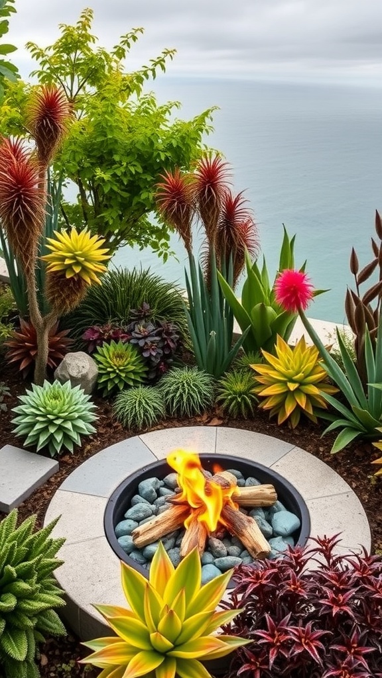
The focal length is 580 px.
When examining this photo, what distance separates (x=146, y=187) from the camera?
4.99 metres

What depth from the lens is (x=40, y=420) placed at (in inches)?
145

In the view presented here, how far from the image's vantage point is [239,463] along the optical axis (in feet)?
11.7

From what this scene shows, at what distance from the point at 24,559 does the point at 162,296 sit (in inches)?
114

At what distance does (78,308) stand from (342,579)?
347cm

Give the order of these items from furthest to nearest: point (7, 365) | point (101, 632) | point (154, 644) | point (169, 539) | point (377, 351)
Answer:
point (7, 365) → point (377, 351) → point (169, 539) → point (101, 632) → point (154, 644)

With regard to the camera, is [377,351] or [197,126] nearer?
[377,351]

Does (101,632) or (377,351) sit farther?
(377,351)

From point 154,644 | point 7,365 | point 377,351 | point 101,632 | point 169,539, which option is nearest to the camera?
point 154,644

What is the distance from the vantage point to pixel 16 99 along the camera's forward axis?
521 centimetres

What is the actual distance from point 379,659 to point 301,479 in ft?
4.74

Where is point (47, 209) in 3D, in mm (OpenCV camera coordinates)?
(-1182, -1067, 4750)

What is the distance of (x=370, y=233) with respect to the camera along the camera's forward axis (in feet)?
34.8

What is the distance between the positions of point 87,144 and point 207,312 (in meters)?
1.85

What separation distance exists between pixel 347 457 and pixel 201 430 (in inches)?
38.1

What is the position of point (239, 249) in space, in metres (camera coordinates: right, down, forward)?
(0.38, -0.70, 4.50)

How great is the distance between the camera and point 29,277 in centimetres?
387

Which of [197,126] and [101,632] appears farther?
[197,126]

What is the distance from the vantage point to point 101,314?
5.00 metres

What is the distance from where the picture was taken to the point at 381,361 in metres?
3.67

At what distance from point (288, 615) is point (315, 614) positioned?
0.15 meters

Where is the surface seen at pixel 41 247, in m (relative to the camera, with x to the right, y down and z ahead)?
(-1.18, -0.72, 4.54)

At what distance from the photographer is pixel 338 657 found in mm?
2010
